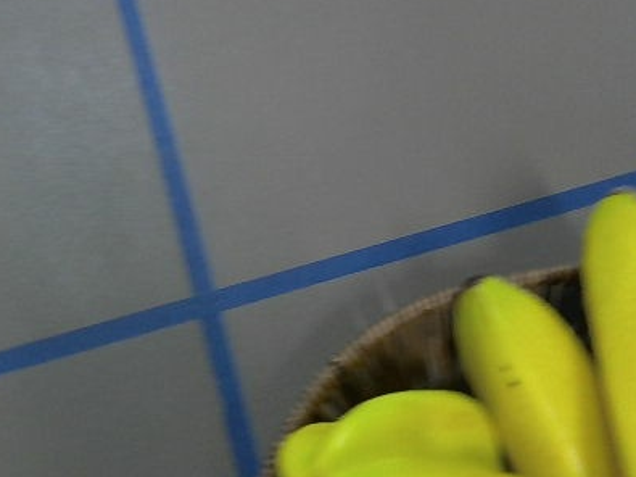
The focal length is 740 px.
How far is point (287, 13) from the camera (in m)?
0.393
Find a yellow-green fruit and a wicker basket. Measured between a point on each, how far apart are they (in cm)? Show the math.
Yellow-green fruit: pixel (525, 361), depth ≈ 24.1 cm
Wicker basket: pixel (406, 353), depth ≈ 28.7 cm
Difference across the image ≈ 2.7 cm
Depth difference = 28.7 − 24.1 = 4.6 cm
Distance = √(difference across the image² + depth difference²) = √(2.7² + 4.6²) = 5.3 cm
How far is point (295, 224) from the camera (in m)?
0.347
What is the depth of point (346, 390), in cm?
27.9
